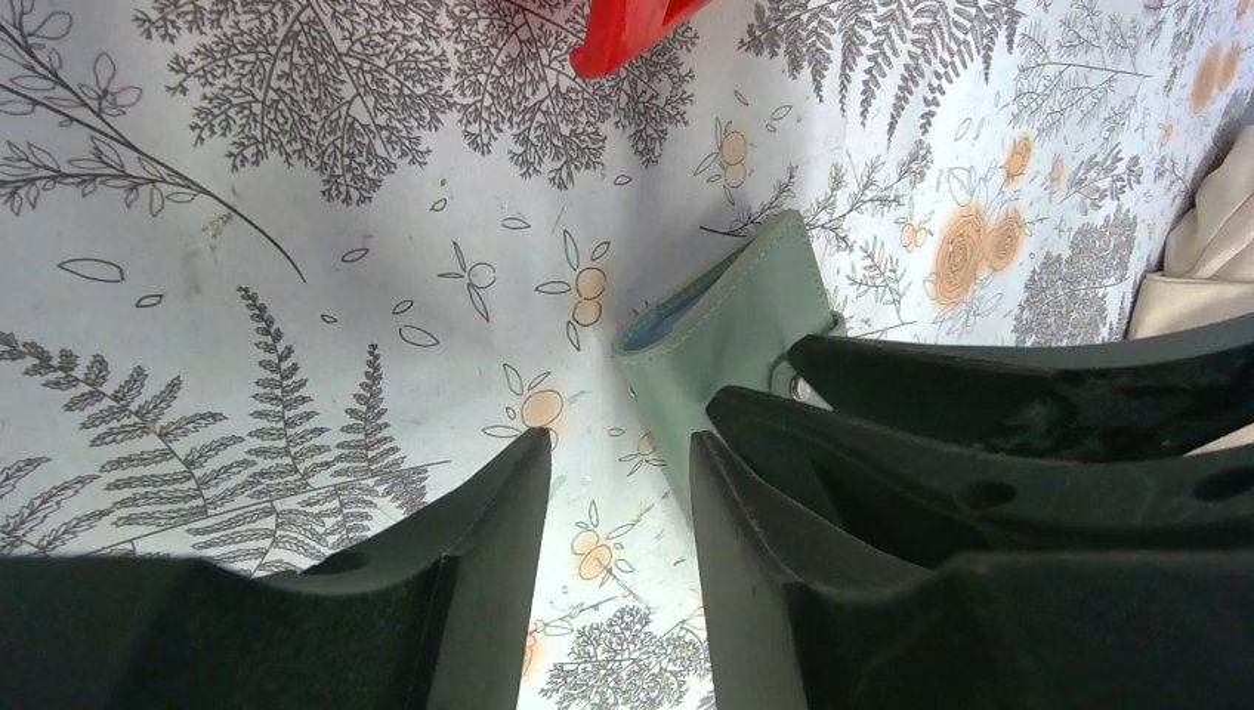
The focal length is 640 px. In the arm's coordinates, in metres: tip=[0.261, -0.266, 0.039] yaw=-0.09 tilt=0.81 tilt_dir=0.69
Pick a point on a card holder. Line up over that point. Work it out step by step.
Card holder: pixel (732, 326)
Where the gripper would land: (548, 396)
Error right in the image ≈ 0.051 m
Error up in the image ≈ 0.017 m
Image right, in the arm's axes = (cos(yaw), sin(yaw)) = (cos(-0.09), sin(-0.09)) = (0.996, -0.090)
Image up, in the arm's axes = (-sin(yaw), cos(yaw)) = (0.090, 0.996)
Move = error right · image right + error up · image up = 0.051 · (0.996, -0.090) + 0.017 · (0.090, 0.996) = (0.052, 0.012) m
New position = tip + move = (0.261, -0.266) + (0.052, 0.012) = (0.313, -0.254) m
Distance to move = √(0.052² + 0.012²) = 0.053 m
Already lined up (within 0.02 m)? 0.053 ≥ 0.02, so no
